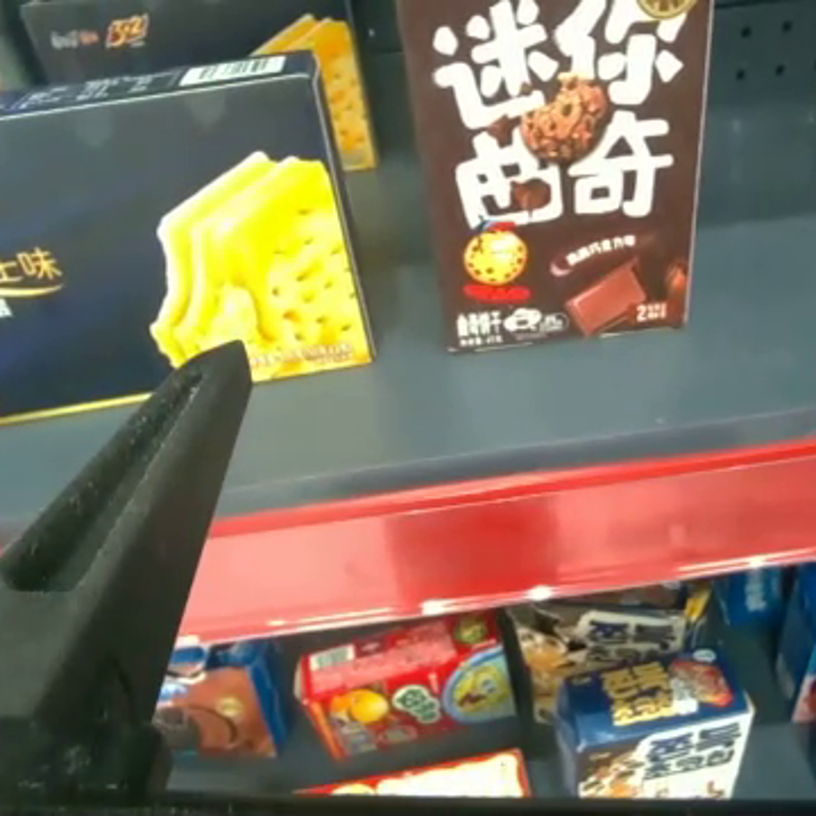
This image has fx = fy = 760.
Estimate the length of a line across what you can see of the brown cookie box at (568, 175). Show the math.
True size ~ 8.9 cm
Edges: (427, 175), (697, 175)
Apparent size = 697 - 427 = 270 px
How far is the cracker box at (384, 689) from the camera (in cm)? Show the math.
True size ~ 14.7 cm
Edges: (306, 710), (504, 658)
Apparent size = sqrt((504 - 306)**2 + (710 - 658)**2) = 205 px
Depth = focal length * true size / apparent size = 760 * 14.7 / 205 = 54.5 cm
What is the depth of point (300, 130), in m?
0.229
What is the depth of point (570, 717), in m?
0.450
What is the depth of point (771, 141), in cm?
41.7
